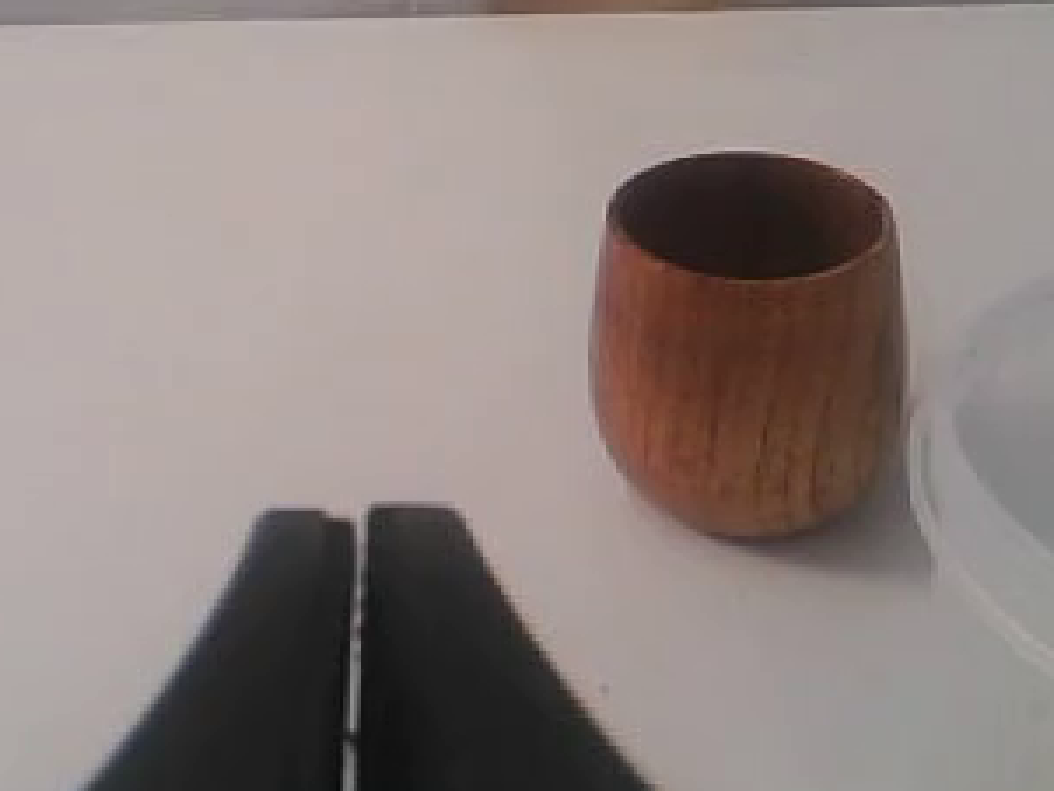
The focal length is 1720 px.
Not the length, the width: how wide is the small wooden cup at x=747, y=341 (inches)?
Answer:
2.9 inches.
